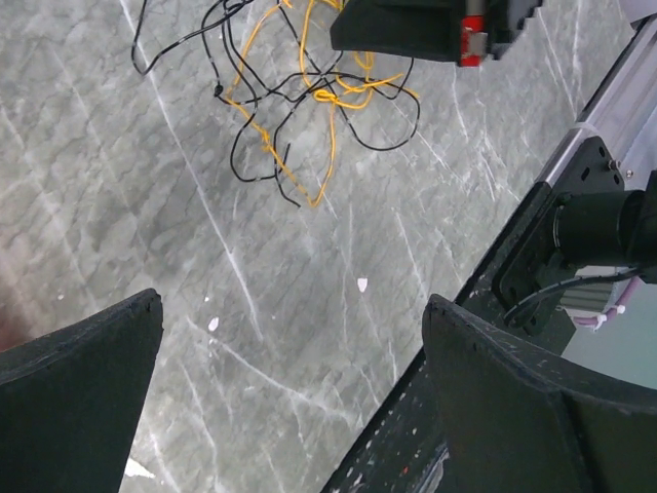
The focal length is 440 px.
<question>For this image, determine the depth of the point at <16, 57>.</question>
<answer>approximately 8.3in</answer>
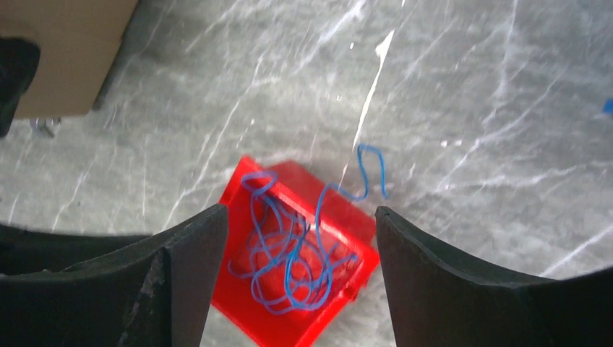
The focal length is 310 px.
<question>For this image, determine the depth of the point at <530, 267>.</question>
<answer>approximately 9.7in</answer>
